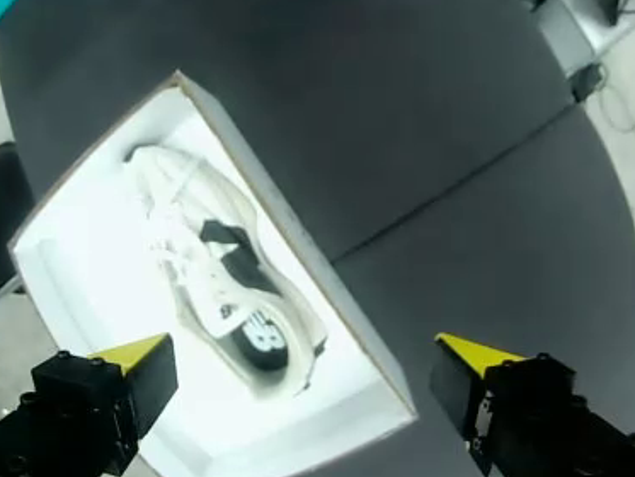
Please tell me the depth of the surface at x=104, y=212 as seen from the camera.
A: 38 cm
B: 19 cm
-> A
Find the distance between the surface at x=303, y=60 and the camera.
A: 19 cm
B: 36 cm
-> B
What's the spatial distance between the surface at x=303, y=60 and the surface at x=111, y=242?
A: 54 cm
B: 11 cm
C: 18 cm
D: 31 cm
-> D
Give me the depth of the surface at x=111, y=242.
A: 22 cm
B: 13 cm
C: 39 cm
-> C
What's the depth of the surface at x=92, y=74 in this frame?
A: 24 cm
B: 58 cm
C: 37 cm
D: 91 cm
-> C
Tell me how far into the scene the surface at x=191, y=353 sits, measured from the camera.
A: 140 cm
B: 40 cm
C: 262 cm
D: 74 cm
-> B
